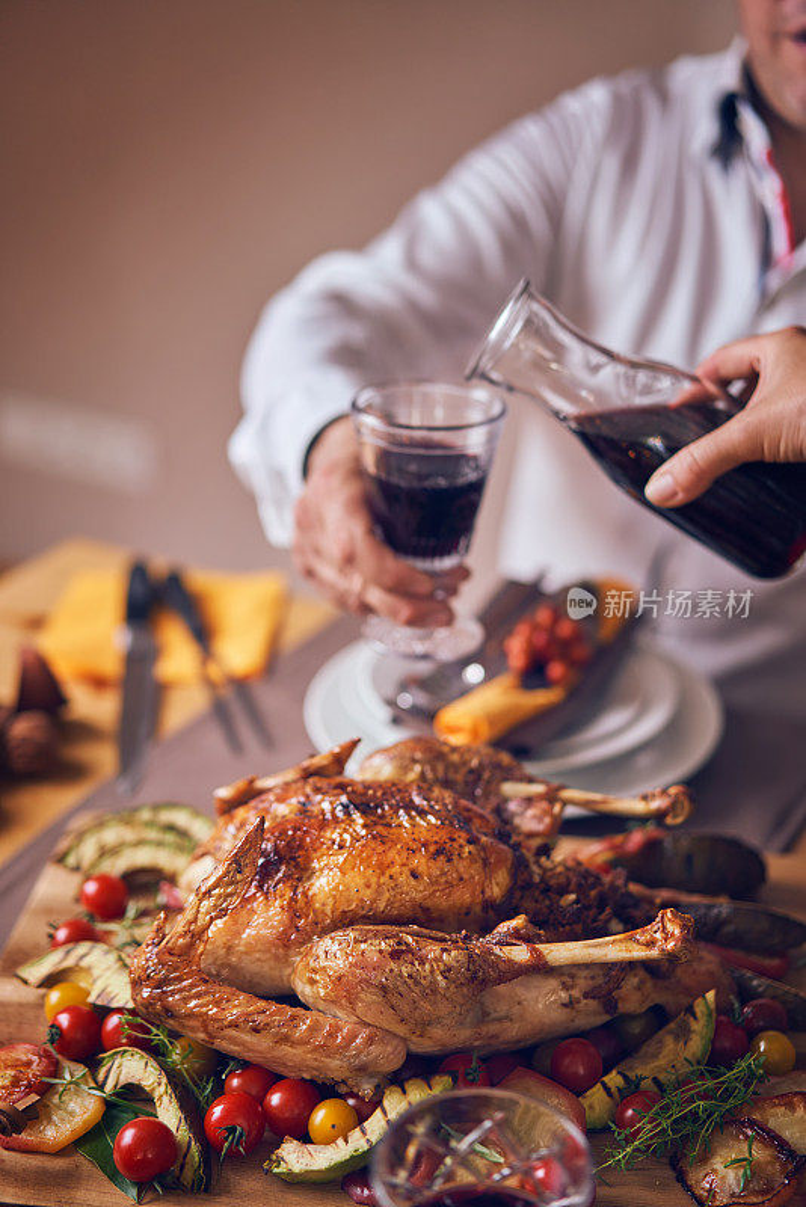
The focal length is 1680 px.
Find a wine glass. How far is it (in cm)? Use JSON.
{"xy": [427, 491], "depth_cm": 104.0}
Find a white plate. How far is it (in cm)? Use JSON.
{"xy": [606, 774], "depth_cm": 113.2}
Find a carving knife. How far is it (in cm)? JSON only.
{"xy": [138, 679], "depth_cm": 129.2}
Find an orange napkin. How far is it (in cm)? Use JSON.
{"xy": [177, 658], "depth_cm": 133.7}
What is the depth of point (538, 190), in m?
1.435
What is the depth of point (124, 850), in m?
1.053
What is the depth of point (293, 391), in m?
1.237
